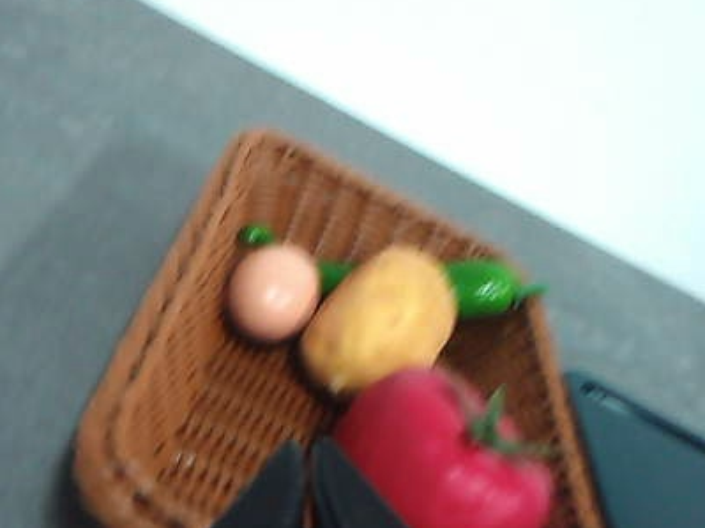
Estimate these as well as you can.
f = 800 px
Placing a thin print of this photo face up on a lightbox and looking down, which side would the basket located at (x=170, y=394) appear on: left or right?
Left.

If an object at the centre and the green vegetable located at (x=490, y=288) were listed from left to right, would the green vegetable located at (x=490, y=288) be listed after or before the centre object?
After.

Is it untrue that the orange-brown fruit located at (x=380, y=316) is not left of the green vegetable located at (x=490, y=288)?
Yes.

Does the left side of the frame lie nearer to the basket located at (x=170, y=394) than the right side does?
Yes.

